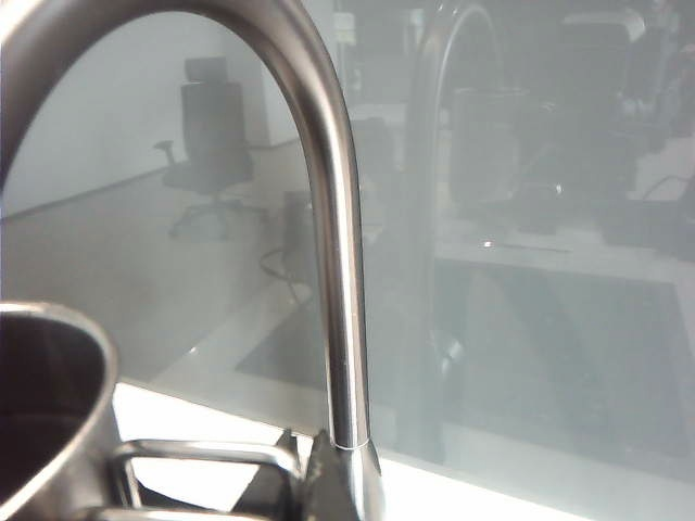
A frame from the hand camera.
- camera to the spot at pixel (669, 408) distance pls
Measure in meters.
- About 0.287 meters.
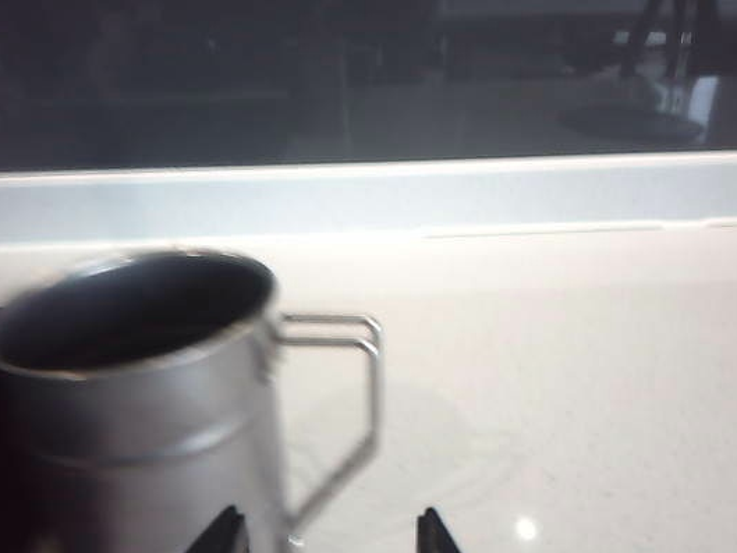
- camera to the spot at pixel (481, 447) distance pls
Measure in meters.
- About 0.271 meters.
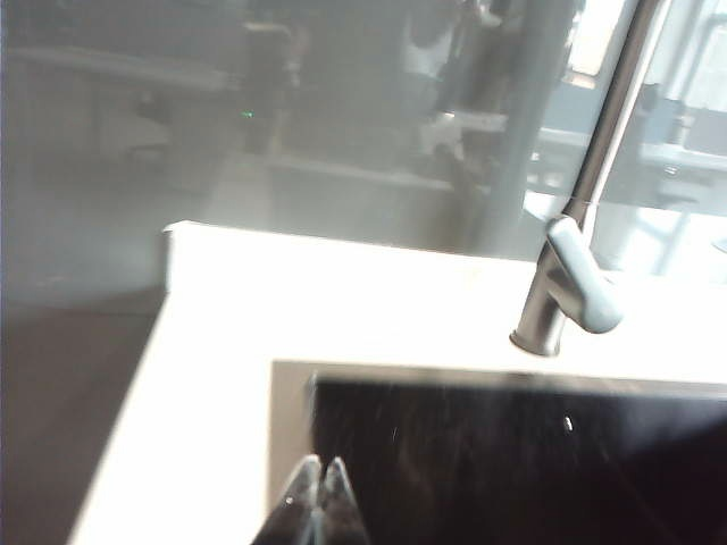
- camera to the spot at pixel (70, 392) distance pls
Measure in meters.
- About 0.506 meters.
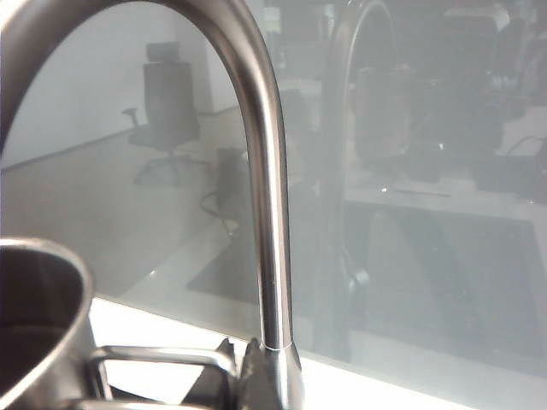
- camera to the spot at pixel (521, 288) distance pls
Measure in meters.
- About 0.280 meters.
